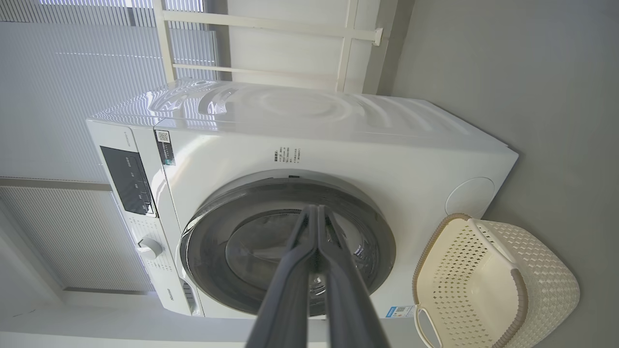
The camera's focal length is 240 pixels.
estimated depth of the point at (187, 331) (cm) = 157.0
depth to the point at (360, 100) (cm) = 65.5
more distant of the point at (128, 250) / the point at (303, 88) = point at (128, 250)
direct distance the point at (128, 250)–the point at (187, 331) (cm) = 69.9
